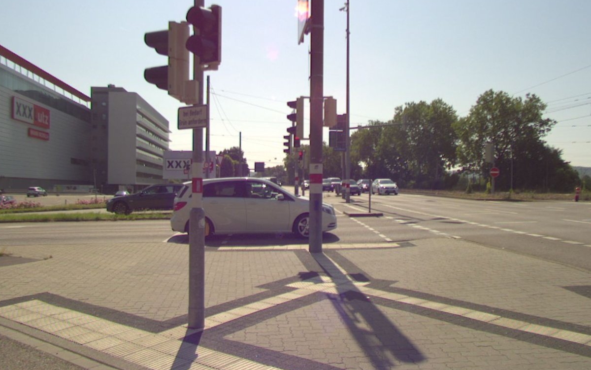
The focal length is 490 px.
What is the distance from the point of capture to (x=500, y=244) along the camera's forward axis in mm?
10568

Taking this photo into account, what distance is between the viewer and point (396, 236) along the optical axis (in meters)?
12.7

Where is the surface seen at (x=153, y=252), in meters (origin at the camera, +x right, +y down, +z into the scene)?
(-2.82, 1.31, 9.61)

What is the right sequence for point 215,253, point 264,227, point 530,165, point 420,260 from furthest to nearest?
point 530,165
point 264,227
point 215,253
point 420,260

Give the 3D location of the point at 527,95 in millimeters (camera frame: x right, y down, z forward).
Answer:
(32578, -12224, 70968)

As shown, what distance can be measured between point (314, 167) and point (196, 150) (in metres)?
66.0

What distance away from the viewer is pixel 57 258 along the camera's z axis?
865 cm

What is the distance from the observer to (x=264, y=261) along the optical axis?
9.00m

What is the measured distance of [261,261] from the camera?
355 inches

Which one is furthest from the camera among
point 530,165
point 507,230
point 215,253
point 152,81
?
point 530,165

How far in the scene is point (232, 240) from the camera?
12097 mm

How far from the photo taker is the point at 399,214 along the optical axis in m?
20.1

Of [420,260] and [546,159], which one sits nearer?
[420,260]

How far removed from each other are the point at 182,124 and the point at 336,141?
107 feet

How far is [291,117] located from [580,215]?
43.3 feet

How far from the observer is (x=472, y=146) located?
250 feet

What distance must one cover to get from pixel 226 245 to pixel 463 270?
18.2 feet

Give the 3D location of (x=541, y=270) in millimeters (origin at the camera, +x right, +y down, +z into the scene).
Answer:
(3573, 1205, 7344)

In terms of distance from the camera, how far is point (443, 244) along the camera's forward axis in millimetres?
10255

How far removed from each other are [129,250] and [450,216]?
12.4m

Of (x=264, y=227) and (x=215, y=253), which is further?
(x=264, y=227)

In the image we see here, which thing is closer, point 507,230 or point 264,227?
point 264,227

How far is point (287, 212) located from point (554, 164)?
63056mm
